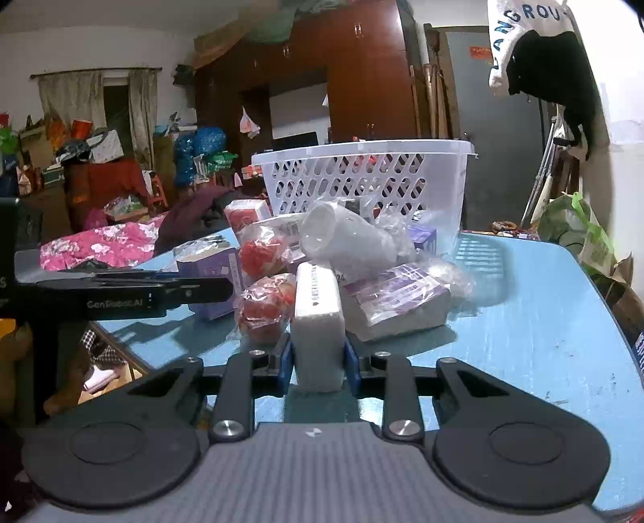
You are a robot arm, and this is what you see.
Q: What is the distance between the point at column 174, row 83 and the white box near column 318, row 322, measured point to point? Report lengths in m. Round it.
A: 4.5 meters
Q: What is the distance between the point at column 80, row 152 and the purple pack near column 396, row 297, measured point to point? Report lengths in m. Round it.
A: 3.4 meters
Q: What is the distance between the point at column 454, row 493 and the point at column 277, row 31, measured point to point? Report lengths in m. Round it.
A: 3.4 meters
